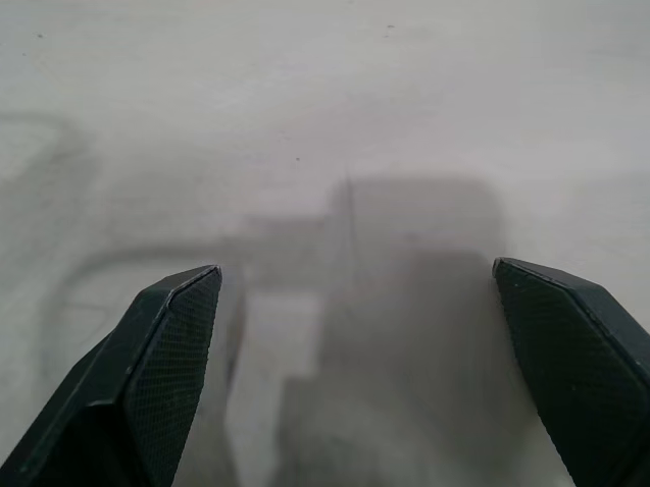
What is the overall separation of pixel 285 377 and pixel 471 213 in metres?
0.069

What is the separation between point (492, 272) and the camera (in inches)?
4.14

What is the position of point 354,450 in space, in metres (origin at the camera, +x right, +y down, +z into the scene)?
(0.006, 0.045, 0.087)

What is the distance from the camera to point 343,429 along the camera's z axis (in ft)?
0.292

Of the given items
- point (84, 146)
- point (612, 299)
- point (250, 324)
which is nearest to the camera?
point (612, 299)

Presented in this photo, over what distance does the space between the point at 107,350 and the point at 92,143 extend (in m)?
0.113

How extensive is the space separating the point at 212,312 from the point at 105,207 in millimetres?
67

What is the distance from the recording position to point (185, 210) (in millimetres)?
126

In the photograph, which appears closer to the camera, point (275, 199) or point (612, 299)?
point (612, 299)

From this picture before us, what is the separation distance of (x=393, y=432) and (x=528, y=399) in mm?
31

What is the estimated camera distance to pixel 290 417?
0.092 metres

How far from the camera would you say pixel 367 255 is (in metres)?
0.112

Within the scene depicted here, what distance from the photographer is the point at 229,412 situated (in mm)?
94

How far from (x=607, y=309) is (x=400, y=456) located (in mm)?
50

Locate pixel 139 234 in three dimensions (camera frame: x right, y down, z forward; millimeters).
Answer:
(-57, -3, 122)

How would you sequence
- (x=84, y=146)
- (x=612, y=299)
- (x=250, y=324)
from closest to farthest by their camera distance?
1. (x=612, y=299)
2. (x=250, y=324)
3. (x=84, y=146)

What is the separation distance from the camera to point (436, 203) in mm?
118

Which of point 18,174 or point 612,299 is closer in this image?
point 612,299

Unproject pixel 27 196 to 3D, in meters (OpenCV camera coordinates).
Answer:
(-0.104, -0.017, 0.137)

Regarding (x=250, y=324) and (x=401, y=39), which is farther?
(x=401, y=39)

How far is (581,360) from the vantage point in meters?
0.068

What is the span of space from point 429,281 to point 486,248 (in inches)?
0.75

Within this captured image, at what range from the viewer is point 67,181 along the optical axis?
0.138m
